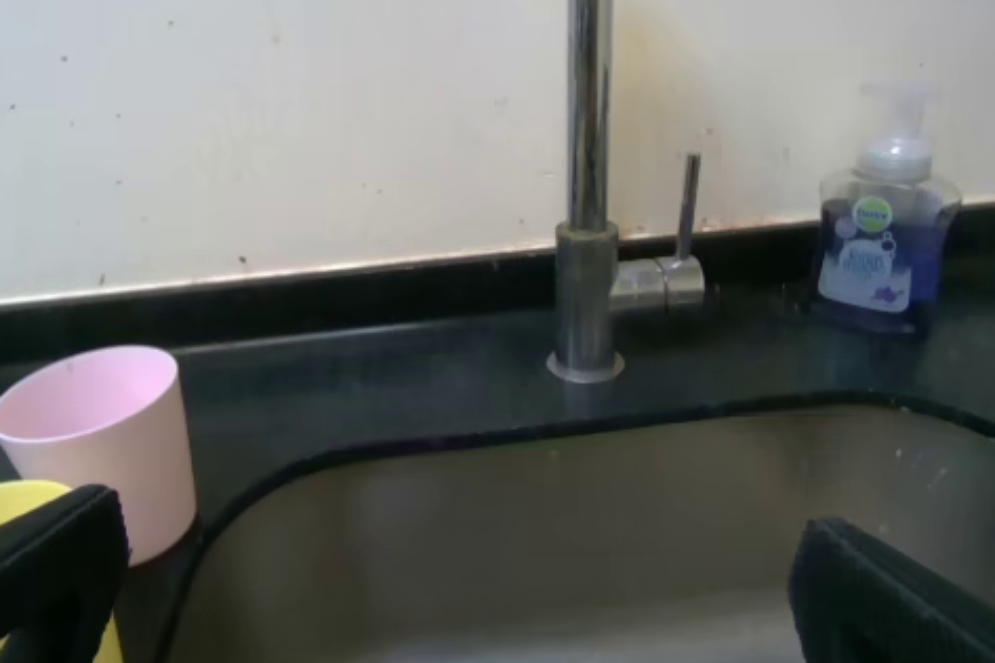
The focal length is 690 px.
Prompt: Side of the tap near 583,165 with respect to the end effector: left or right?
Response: right

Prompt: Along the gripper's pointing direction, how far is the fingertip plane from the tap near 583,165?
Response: about 36 cm

